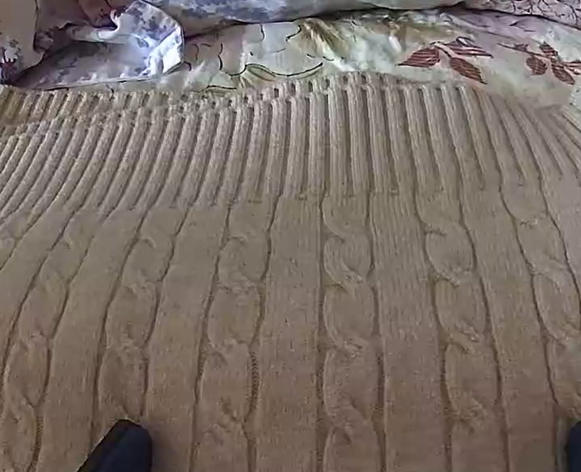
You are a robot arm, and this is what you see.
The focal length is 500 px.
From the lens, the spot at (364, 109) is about 17.6 centimeters away.
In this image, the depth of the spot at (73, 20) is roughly 22.1 centimeters.
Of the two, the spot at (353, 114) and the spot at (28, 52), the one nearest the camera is the spot at (353, 114).
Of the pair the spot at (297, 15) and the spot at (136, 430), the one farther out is the spot at (297, 15).
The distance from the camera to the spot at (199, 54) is 21.9 centimeters.
